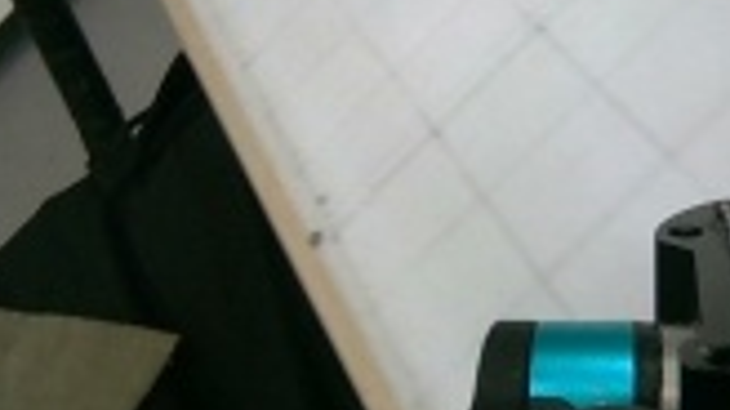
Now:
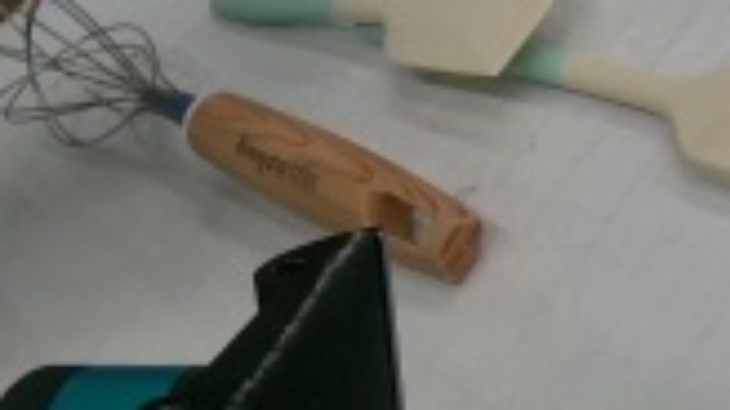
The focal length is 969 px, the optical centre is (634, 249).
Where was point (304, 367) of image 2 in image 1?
on the gripper
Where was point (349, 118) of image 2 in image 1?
out of view
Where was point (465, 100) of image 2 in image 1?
out of view
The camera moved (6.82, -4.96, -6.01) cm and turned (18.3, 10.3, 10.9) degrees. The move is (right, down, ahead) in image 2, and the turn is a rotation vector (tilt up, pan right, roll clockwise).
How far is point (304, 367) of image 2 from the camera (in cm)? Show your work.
Same point in image 1: it moves with the camera, so can't triangulate
Estimated depth ≈ 8.2 cm
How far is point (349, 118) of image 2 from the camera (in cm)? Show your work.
Same point in image 1: out of view, so can't triangulate
Estimated depth ≈ 28.8 cm
